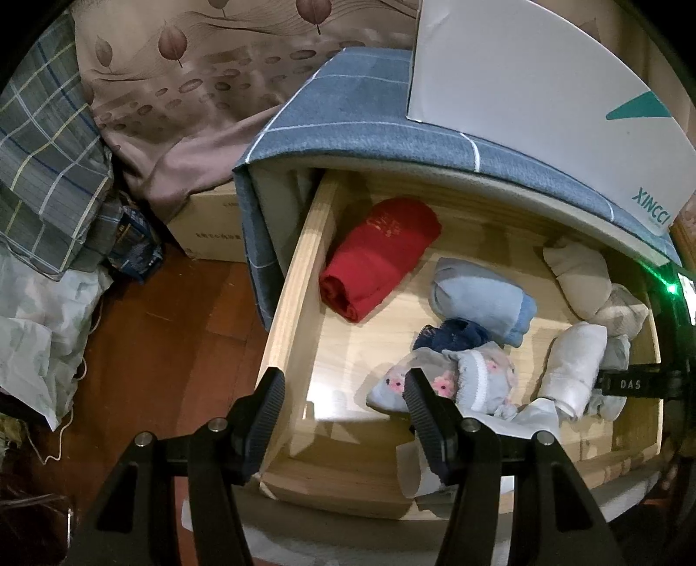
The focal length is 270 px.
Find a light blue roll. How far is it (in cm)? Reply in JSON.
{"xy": [479, 301], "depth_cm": 20.2}
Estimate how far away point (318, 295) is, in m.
0.204
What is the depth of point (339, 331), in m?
0.228
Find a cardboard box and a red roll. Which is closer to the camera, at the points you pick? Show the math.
Cardboard box: at (209, 227), depth ≈ 51.8 cm
Red roll: at (383, 256), depth ≈ 20.8 cm
Compare the depths: 20.8 < 51.8
Closer to the camera: red roll
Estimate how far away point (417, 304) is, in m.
0.240
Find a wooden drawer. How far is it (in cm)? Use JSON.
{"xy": [300, 279], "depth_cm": 16.9}
